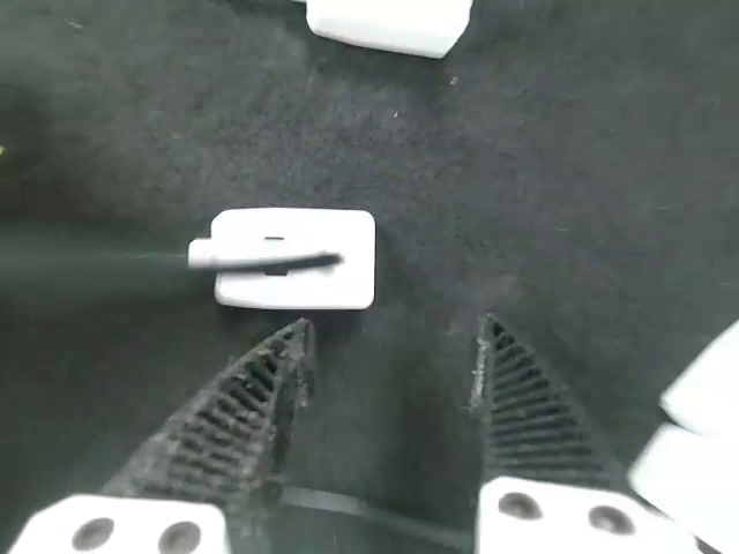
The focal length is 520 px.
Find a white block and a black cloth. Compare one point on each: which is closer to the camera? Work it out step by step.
White block: at (313, 290), depth ≈ 16.5 cm
Black cloth: at (553, 151), depth ≈ 19.1 cm
Compare the depths: 16.5 < 19.1
Answer: white block
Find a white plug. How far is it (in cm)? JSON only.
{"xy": [295, 260], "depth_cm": 16.4}
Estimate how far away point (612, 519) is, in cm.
7.6
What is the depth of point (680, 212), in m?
0.197
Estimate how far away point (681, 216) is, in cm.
19.7
